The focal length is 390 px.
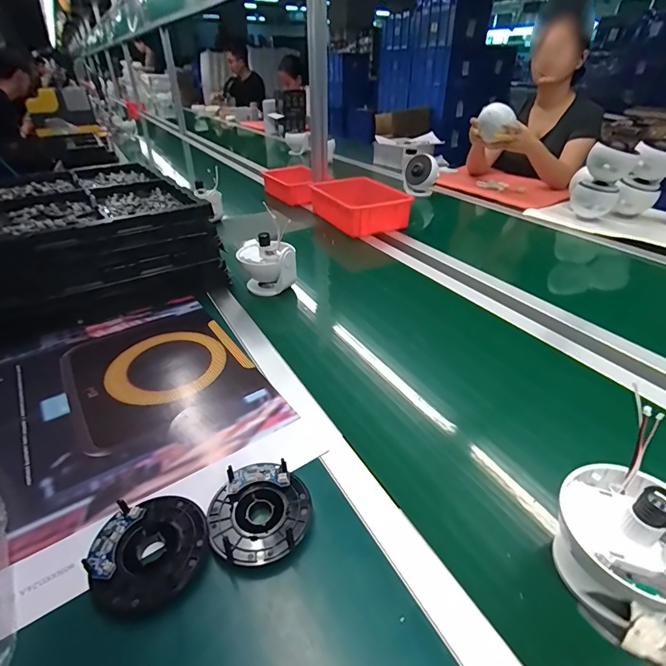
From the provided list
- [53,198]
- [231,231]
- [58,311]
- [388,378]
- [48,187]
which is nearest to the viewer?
[388,378]

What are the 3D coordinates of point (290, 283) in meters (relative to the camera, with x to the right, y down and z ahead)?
(-0.089, -0.104, 0.826)

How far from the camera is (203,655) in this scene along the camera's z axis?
31.5cm

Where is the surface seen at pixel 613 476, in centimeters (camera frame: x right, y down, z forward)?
(26.9, 13.8, 37.8)

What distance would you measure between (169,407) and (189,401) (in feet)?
0.092

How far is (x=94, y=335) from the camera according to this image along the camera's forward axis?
0.697 metres

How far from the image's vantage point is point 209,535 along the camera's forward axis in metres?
0.377

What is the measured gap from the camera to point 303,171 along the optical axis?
1.371 m

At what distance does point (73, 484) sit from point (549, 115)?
1841 mm

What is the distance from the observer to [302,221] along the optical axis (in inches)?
51.44

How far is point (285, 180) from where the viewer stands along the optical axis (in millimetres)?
1374

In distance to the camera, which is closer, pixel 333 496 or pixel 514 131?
pixel 333 496

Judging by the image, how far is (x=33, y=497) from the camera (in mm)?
429

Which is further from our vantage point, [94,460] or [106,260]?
[106,260]

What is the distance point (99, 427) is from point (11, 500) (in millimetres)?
114

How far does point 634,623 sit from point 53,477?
53.5 centimetres

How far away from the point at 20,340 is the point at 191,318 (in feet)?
0.887

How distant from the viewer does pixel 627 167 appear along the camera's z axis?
1083 millimetres

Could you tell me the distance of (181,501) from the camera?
408 millimetres

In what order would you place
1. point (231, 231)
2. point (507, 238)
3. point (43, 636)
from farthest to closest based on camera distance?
point (507, 238)
point (231, 231)
point (43, 636)

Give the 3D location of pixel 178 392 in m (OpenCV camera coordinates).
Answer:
(-0.223, 0.086, 0.569)

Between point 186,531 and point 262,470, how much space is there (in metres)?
0.091

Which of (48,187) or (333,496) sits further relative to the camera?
(48,187)
